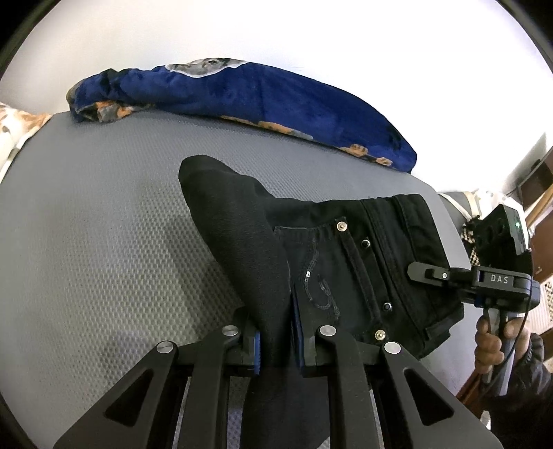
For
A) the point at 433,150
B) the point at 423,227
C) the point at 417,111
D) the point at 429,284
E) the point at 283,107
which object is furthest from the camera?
the point at 433,150

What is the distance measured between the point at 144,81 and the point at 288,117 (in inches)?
10.15

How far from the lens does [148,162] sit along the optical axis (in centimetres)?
23.6

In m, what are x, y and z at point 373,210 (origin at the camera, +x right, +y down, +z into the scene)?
(0.101, -0.024, 0.206)

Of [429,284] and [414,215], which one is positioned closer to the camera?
[429,284]

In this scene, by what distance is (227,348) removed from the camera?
0.238ft

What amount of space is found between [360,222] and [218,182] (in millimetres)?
143

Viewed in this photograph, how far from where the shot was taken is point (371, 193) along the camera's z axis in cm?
38.5

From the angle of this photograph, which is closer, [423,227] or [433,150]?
[423,227]

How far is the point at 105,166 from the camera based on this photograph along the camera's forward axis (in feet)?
0.676

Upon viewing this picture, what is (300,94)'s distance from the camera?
30.7 centimetres

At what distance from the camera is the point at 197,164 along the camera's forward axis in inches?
5.69

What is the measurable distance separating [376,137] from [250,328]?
45.8 centimetres

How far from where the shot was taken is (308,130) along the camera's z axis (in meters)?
0.356

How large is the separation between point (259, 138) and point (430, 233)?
11.79 inches

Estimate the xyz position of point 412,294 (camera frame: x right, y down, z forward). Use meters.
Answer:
(0.130, 0.059, 0.169)

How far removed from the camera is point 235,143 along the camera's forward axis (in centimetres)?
31.4

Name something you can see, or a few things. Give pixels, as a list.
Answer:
- black pants (345, 262)
